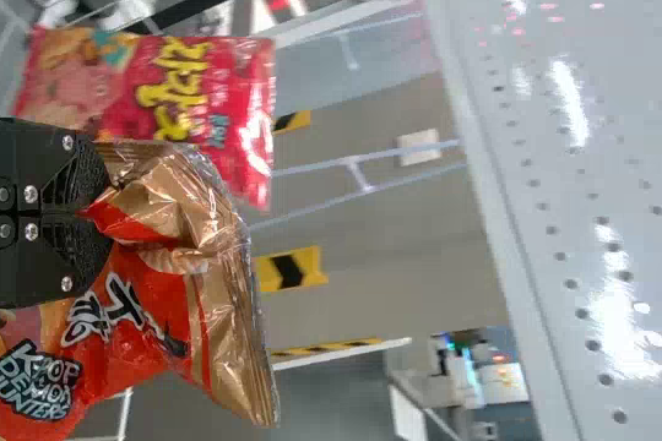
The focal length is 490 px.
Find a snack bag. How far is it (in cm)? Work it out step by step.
Pixel: (201, 91)
Endpoints: (15, 108), (272, 124)
Apparent span = √((272 − 15)² + (124 − 108)²) = 257 px
Physical span ≈ 21.3 cm
Distance = focal length × physical span ÷ apparent span = 490 × 21.3 ÷ 257 = 40.6 cm
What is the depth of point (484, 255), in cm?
142.4
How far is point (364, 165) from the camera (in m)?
1.644
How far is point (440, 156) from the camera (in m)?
1.532
